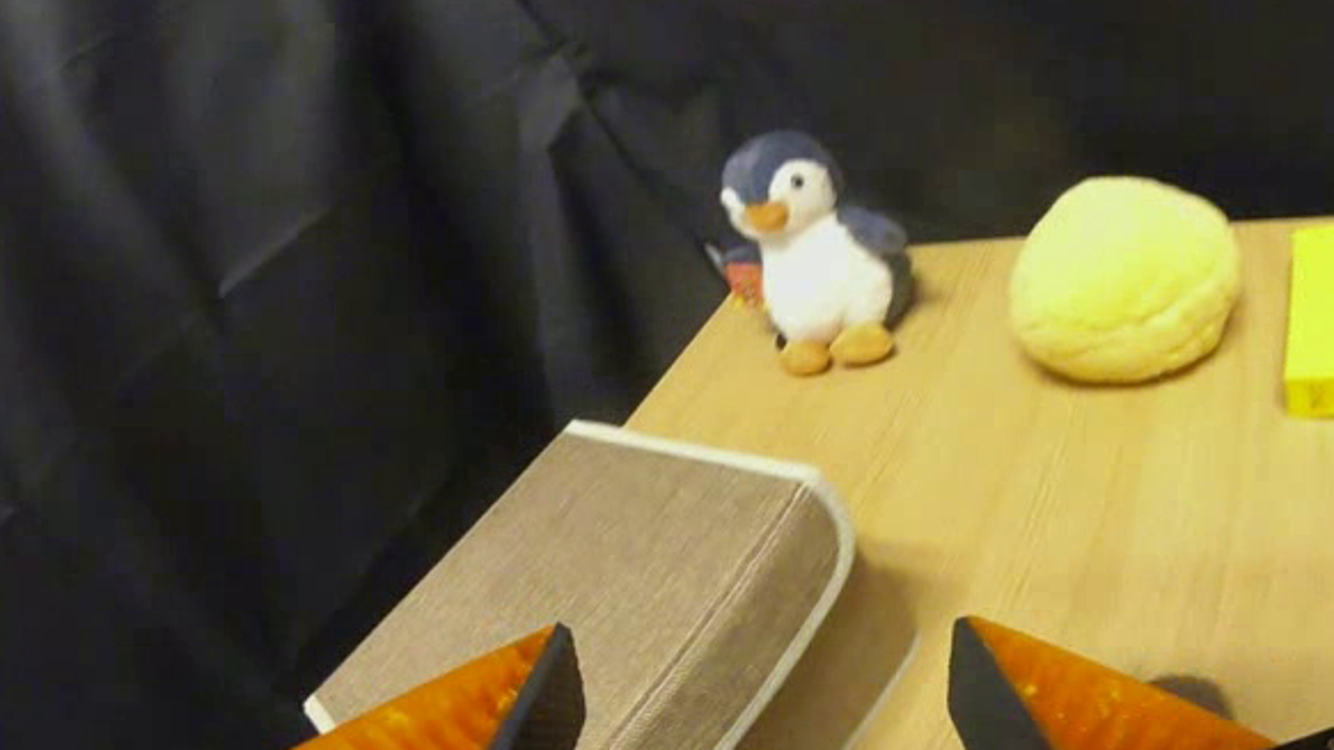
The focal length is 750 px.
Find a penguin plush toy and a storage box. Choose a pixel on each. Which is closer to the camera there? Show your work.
Penguin plush toy: pixel (814, 258), depth ≈ 63.7 cm
Storage box: pixel (624, 595), depth ≈ 31.0 cm
Depths: 31.0 < 63.7
Answer: storage box
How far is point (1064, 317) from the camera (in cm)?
47.8
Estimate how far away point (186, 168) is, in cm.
69.9
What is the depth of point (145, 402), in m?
0.642
